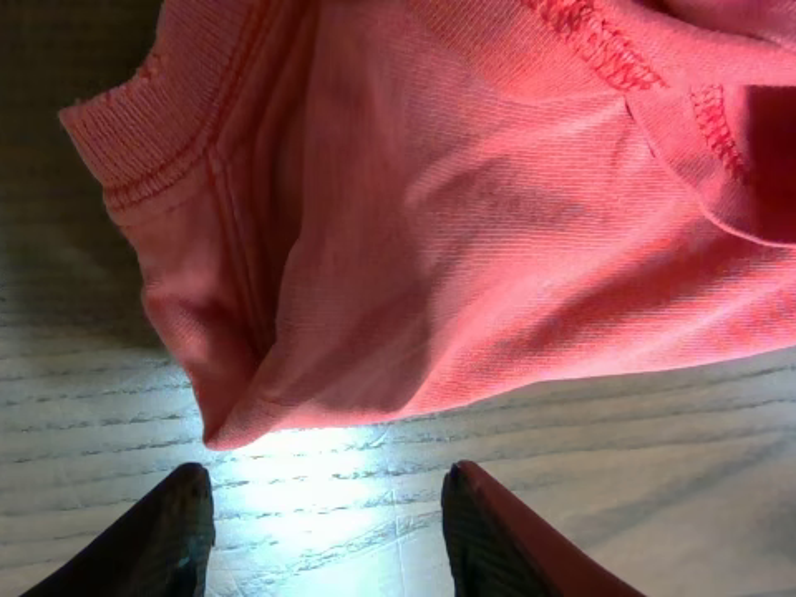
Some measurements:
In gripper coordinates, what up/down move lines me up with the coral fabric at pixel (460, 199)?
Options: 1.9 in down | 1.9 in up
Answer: 1.9 in up
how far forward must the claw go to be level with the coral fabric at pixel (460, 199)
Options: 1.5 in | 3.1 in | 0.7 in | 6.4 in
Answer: 0.7 in
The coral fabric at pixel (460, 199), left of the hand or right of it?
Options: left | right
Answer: right
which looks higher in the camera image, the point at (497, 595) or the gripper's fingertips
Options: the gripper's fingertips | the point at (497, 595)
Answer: the gripper's fingertips
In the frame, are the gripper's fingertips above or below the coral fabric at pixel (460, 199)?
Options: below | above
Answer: below
